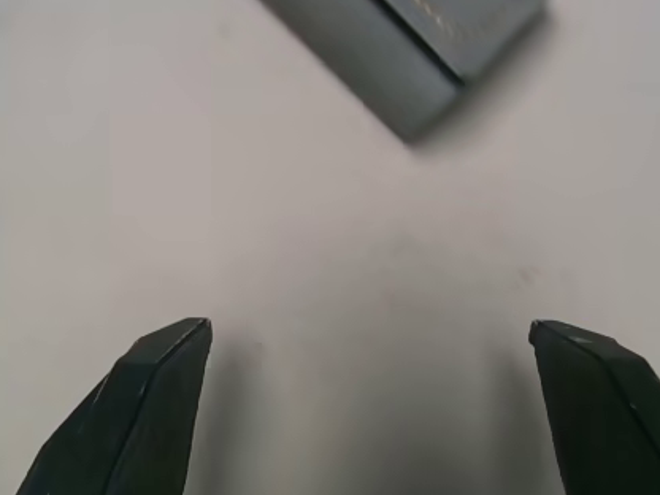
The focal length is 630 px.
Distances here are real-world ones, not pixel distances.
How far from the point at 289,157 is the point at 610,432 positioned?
99 mm

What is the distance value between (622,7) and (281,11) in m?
0.102

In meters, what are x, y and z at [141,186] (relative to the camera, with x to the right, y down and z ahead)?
(-0.046, -0.015, 0.152)

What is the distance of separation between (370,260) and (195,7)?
0.257 ft

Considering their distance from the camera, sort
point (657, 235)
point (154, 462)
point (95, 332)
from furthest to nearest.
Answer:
point (657, 235) → point (95, 332) → point (154, 462)

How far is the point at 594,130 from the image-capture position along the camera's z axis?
7.19 inches

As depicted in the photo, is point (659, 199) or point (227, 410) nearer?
point (227, 410)

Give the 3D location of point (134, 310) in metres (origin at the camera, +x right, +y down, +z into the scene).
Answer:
(-0.047, 0.015, 0.147)

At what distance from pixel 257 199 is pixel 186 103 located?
30 mm

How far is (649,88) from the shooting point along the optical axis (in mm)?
189

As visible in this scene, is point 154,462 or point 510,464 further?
point 510,464

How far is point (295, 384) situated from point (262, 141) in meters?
0.061

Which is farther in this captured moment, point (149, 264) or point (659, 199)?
point (659, 199)

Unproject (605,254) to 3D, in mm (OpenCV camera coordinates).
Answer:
(76, 2, 177)

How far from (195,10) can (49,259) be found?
0.073 m

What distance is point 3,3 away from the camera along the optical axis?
152mm

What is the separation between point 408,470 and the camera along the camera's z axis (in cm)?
15.4

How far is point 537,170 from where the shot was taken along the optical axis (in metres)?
0.177

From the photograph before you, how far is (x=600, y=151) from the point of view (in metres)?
0.182

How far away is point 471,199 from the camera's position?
171 millimetres

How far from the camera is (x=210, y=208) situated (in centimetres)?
15.5

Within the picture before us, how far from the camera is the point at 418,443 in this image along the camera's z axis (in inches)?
6.15

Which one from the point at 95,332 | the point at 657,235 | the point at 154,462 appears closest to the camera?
the point at 154,462
